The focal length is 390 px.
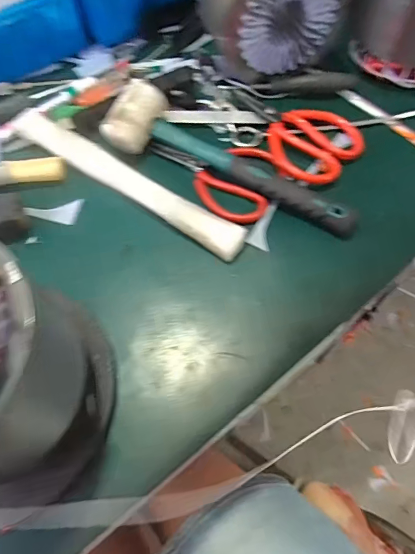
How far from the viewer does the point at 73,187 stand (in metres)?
0.438

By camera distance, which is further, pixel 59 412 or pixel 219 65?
pixel 219 65

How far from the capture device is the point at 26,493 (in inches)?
11.39

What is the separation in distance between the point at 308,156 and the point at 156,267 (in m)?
0.210

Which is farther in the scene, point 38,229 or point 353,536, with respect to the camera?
point 353,536

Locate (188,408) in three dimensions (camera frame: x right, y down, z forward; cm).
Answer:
(-1.8, 12.2, 36.4)

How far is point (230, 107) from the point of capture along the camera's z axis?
1.555 ft

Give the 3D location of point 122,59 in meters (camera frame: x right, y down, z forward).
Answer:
(-0.114, -0.291, 0.527)

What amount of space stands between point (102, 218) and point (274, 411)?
764 millimetres

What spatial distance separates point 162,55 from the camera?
21.19 inches

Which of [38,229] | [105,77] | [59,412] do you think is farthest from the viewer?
[105,77]

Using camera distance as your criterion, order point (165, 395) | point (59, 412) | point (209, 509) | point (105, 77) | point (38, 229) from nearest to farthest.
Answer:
point (59, 412), point (165, 395), point (38, 229), point (209, 509), point (105, 77)

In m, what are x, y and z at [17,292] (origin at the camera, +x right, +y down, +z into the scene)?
(-0.111, 0.009, 0.230)

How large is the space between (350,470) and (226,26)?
95.9 centimetres

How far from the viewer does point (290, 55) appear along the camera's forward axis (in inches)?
18.57

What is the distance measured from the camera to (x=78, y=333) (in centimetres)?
34.2

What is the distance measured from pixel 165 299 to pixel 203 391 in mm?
95

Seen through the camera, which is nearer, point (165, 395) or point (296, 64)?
point (165, 395)

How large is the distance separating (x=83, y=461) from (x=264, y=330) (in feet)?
0.635

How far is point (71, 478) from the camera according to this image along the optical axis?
0.297 meters

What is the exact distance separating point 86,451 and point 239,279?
20.3cm

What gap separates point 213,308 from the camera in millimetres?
386

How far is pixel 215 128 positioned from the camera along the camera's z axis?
0.472 meters
